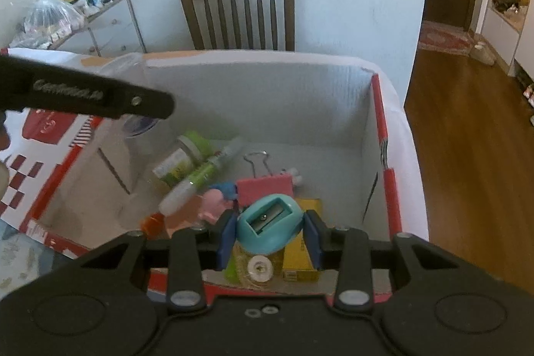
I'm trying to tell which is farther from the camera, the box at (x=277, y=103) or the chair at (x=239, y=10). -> chair
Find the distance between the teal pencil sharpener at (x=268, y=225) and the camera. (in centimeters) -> 13.2
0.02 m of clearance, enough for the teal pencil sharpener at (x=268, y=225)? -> no
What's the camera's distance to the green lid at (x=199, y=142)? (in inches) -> 11.8
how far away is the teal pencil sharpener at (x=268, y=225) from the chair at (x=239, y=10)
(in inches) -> 44.0
